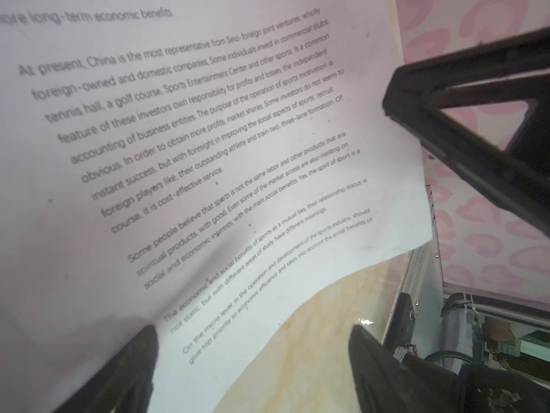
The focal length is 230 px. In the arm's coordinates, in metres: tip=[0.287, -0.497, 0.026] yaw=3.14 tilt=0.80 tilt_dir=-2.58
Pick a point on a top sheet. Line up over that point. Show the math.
Top sheet: at (179, 143)
Going straight down, the gripper lands at: (212, 312)
Error right in the image ≈ -0.015 m
Error up in the image ≈ 0.076 m
Image right, in the arm's axes = (cos(yaw), sin(yaw)) = (cos(3.14), sin(3.14)) = (-1.000, 0.002)
Image up, in the arm's axes = (-sin(yaw), cos(yaw)) = (-0.002, -1.000)
Move = error right × image right + error up × image up = -0.015 × (-1.000, 0.002) + 0.076 × (-0.002, -1.000) = (0.015, -0.076) m
Target = tip + move = (0.287, -0.497) + (0.015, -0.076) = (0.302, -0.573) m
Length of the move = √(0.015² + (-0.076)²) = 0.077 m
Lined up before the move (within 0.02 m)? 0.077 ≥ 0.02, so no
